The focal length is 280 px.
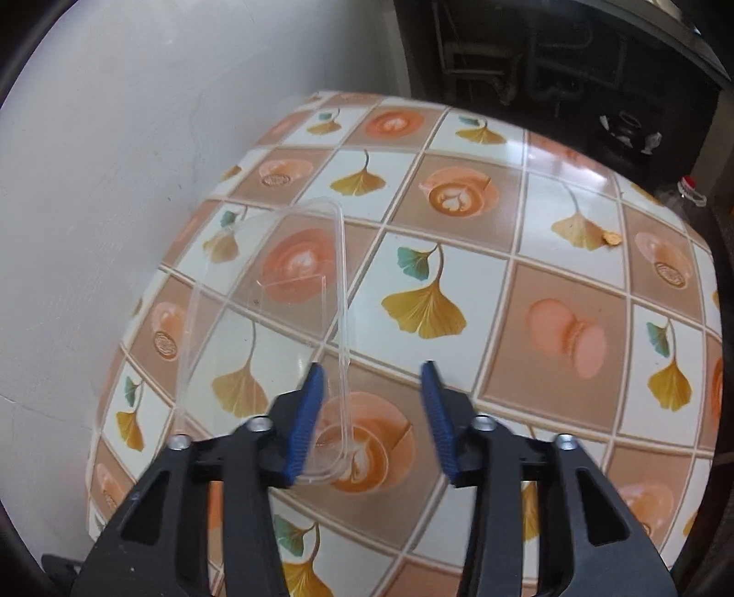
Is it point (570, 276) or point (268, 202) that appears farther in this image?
point (268, 202)

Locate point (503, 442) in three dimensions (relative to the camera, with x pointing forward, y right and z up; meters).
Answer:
(0.068, 0.037, -0.041)

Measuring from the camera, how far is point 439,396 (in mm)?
96

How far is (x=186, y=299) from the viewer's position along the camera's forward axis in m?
0.211

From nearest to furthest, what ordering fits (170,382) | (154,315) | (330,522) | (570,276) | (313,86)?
(330,522), (570,276), (170,382), (154,315), (313,86)

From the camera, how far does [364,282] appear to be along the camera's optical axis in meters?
0.182

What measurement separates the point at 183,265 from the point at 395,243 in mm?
209

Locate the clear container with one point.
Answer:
[274,294]

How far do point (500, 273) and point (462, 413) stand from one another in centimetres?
10.7

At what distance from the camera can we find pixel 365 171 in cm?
23.3

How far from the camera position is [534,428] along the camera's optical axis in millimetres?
121

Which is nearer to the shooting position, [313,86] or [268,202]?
[268,202]

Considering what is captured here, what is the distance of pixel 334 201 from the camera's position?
22.3 centimetres

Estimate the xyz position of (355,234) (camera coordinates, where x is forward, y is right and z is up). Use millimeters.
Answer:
(201, -14, 49)

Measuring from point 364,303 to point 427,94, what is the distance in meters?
1.115

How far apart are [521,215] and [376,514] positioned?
213mm

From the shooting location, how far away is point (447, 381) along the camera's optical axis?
0.144 meters

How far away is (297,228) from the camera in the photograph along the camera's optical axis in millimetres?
218
